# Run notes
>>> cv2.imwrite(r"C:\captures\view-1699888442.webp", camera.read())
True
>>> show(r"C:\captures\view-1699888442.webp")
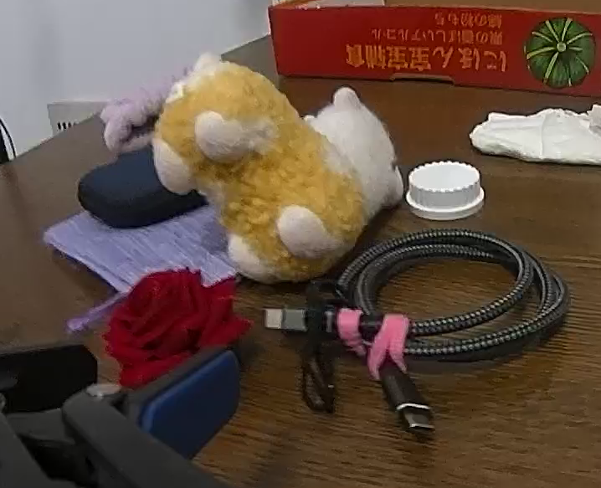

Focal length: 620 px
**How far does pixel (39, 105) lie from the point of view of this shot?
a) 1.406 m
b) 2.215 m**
a

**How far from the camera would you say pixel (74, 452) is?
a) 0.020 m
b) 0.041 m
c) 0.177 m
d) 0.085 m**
d

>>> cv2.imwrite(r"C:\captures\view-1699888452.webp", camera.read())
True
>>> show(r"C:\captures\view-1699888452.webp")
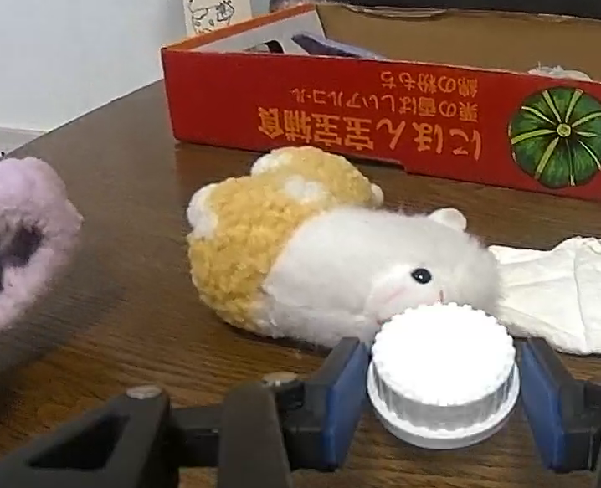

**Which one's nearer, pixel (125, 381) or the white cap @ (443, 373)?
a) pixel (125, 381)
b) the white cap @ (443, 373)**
b

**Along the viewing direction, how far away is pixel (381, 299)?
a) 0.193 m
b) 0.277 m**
a

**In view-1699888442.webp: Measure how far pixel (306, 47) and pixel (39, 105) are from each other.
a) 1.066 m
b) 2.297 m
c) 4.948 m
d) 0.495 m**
a

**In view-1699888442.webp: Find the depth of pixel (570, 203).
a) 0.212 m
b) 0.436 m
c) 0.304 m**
c

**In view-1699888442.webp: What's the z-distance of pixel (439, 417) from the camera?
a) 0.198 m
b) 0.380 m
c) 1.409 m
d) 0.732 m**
a

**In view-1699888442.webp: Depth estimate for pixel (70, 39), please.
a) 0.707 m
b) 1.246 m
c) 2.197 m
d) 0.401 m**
b

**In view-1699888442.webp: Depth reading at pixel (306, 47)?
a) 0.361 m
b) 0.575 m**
b

